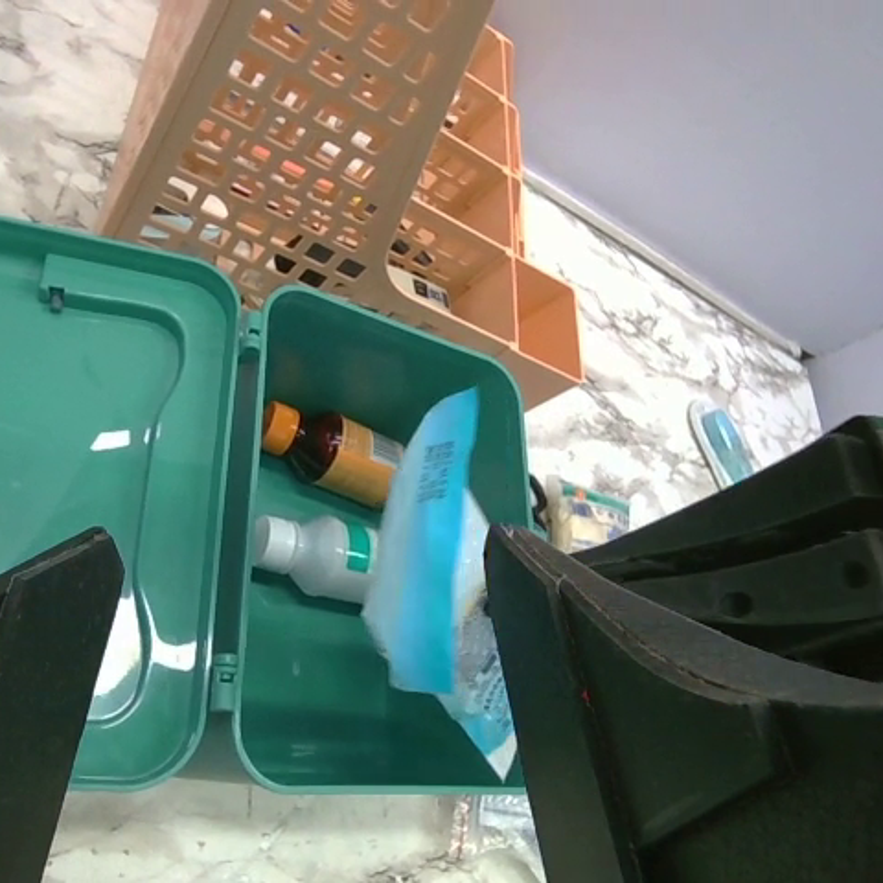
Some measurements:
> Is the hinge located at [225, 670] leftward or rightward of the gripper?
Left
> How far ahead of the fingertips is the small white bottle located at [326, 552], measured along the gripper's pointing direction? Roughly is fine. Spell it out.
Thirteen centimetres
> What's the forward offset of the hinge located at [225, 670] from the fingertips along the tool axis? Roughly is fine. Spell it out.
Two centimetres
